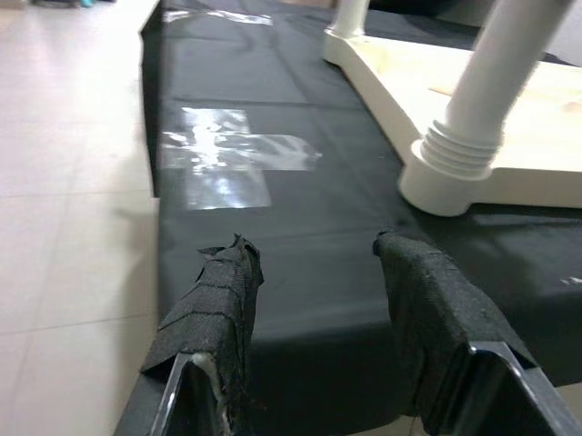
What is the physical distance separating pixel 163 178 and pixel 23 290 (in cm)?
82.3

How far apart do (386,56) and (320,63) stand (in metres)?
0.09

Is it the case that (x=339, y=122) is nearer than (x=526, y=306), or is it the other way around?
(x=526, y=306)

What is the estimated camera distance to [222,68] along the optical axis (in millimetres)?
428

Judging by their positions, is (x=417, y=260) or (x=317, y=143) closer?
(x=417, y=260)

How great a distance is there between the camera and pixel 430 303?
7.1 centimetres

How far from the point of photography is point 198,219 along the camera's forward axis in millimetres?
226

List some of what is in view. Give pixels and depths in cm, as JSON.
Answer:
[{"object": "ribbed round socket", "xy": [452, 173], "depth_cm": 24.4}]

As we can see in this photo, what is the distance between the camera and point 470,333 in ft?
0.20

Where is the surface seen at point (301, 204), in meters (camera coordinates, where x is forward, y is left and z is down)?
(0.253, -0.006, -0.009)

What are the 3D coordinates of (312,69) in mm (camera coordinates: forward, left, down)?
(469, -25, -191)

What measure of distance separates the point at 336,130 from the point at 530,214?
0.580ft

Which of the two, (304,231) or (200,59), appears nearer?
(304,231)

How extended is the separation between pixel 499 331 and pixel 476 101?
19.8 cm

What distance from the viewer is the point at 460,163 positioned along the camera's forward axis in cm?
24.0

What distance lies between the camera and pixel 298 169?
0.29 m

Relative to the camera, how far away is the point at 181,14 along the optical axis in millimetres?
579

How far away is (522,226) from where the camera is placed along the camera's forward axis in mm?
271
